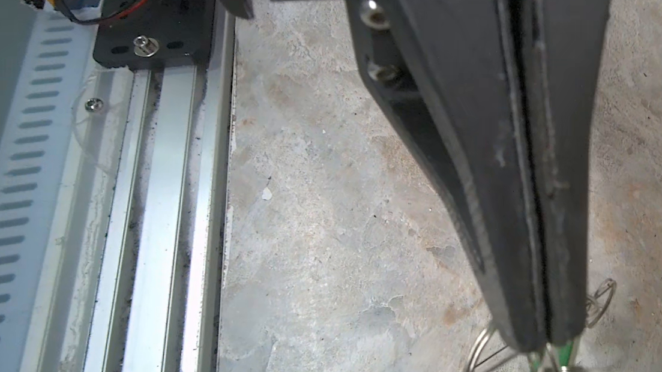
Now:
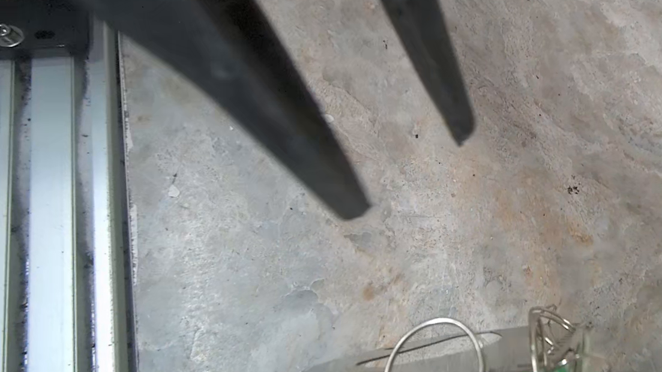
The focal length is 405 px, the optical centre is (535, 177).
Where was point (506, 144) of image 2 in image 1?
[608, 151]
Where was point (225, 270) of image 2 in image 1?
[307, 279]
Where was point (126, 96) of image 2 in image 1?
[236, 101]
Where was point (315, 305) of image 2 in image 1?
[393, 325]
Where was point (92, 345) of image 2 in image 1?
[180, 347]
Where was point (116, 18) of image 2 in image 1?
moved
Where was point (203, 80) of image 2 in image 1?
moved
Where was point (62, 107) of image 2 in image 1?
[182, 111]
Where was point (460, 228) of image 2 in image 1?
hidden
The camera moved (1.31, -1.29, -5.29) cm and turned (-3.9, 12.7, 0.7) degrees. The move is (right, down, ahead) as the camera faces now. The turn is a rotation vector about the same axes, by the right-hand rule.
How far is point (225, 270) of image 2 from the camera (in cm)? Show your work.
Same point in image 1: (307, 279)
Lens distortion: small, but non-square pixels can throw off triangulation
Depth by eye ~ 27.8 cm
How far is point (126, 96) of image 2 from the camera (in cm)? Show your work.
Same point in image 1: (236, 101)
Lens distortion: small
Corrected for the turn = (236, 101) rotated by (3.9, -12.7, -0.7) degrees = (58, 56)
Disparity in x = 58 - 126 = -68 px
Pixels from centre = 58 - 535 = -477 px
Depth = (focal length * move right - pixels from centre * move ahead) / disparity = (405 * 1.31 - (-477) * (-5.29)) / (-68) = (530.55 - 2523.33) / (-68) = -1992.78 / (-68) = 29.3 cm
